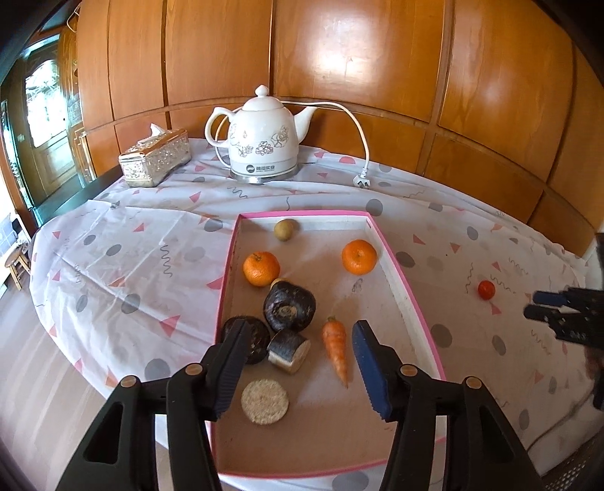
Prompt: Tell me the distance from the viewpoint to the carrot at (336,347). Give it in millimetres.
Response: about 192 mm

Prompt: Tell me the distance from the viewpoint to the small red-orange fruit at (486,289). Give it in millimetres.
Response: about 254 mm

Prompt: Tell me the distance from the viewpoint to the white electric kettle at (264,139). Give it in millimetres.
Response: about 386 mm

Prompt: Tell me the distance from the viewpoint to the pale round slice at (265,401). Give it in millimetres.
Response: about 146 mm

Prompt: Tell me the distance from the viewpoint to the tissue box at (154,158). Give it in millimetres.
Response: about 425 mm

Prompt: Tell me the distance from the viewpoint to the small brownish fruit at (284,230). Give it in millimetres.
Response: about 303 mm

